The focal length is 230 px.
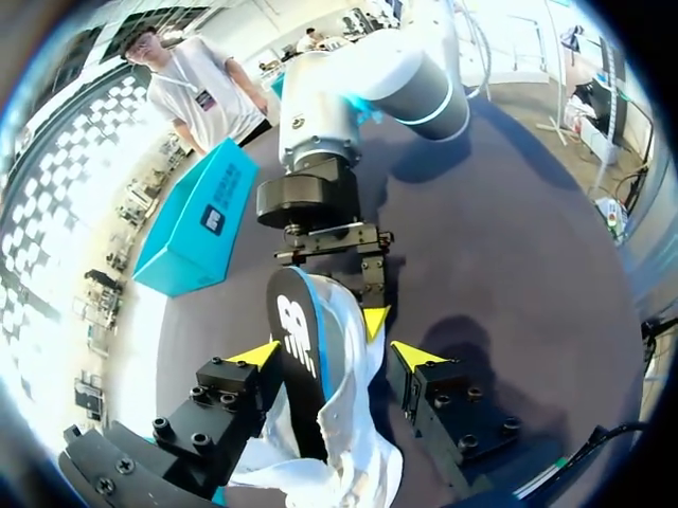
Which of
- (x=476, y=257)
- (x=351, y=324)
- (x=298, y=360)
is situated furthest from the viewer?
(x=476, y=257)

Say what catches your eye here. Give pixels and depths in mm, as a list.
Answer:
- insole [295, 350]: 148 mm

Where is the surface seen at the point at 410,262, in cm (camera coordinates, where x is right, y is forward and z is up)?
(8.6, 25.4, -0.4)

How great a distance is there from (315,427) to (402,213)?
26.7cm

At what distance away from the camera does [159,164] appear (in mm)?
5505

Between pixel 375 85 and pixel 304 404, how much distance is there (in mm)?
288

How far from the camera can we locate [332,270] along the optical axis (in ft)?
0.989

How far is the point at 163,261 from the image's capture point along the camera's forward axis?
33.5cm

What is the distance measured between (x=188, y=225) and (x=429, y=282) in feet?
1.334

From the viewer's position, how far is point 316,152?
21.1cm

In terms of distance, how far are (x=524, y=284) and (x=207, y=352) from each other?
1.628ft

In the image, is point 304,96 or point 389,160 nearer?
point 304,96

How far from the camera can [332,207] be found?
0.178m

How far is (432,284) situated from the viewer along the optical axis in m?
0.229

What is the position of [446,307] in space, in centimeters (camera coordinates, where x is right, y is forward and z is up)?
(11.4, 21.1, -5.0)

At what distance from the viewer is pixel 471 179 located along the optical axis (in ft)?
0.861

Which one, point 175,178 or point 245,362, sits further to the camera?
point 175,178

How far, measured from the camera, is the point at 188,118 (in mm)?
761
